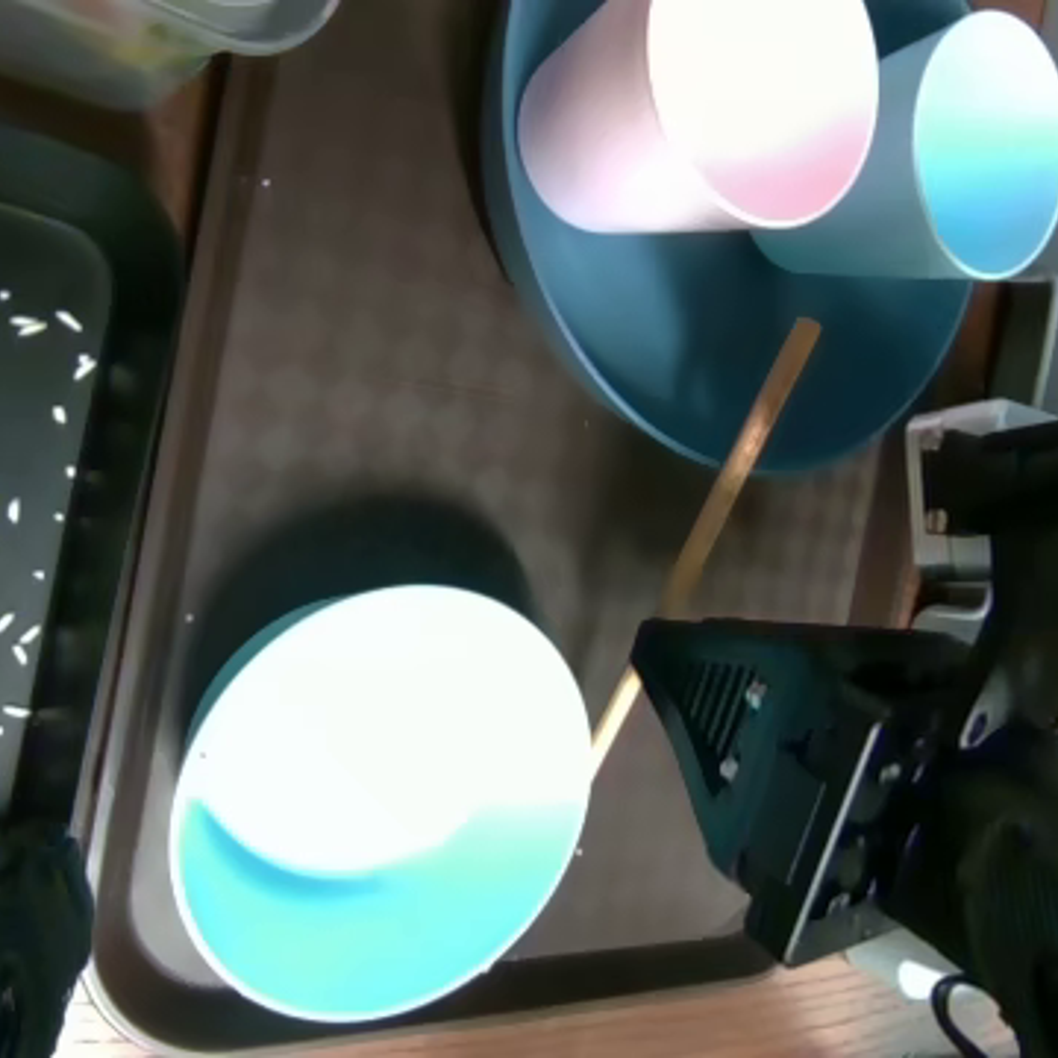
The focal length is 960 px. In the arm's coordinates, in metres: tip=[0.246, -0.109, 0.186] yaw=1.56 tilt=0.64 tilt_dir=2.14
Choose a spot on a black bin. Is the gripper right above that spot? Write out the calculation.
Black bin: pixel (77, 592)
Where the gripper would land: (148, 582)
Offset right in the picture ≈ -0.017 m
Offset up in the picture ≈ -0.002 m
Picture right, in the arm's axes = (cos(yaw), sin(yaw)) = (cos(1.56), sin(1.56)) = (0.011, 1.000)
Picture up, in the arm's axes = (-sin(yaw), cos(yaw)) = (-1.000, 0.011)
Move = offset right × picture right + offset up × picture up = -0.017 × (0.011, 1.000) + (-0.002) × (-1.000, 0.011) = (0.002, -0.017) m
Goal = tip + move = (0.246, -0.109) + (0.002, -0.017) = (0.248, -0.126) m
Length of the move = √(0.002² + (-0.017)²) = 0.017 m
Lined up (within 0.02 m)? 0.017 < 0.02, so yes
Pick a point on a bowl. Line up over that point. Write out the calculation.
Bowl: pixel (383, 794)
Where the gripper would land: (148, 582)
Offset right in the picture ≈ 0.067 m
Offset up in the picture ≈ -0.073 m
Picture right, in the arm's axes = (cos(yaw), sin(yaw)) = (cos(1.56), sin(1.56)) = (0.011, 1.000)
Picture up, in the arm's axes = (-sin(yaw), cos(yaw)) = (-1.000, 0.011)
Move = offset right × picture right + offset up × picture up = 0.067 × (0.011, 1.000) + (-0.073) × (-1.000, 0.011) = (0.074, 0.066) m
Goal = tip + move = (0.246, -0.109) + (0.074, 0.066) = (0.320, -0.043) m
Length of the move = √(0.074² + 0.066²) = 0.099 m
Lined up already (within 0.02 m)? 0.099 ≥ 0.02, so no
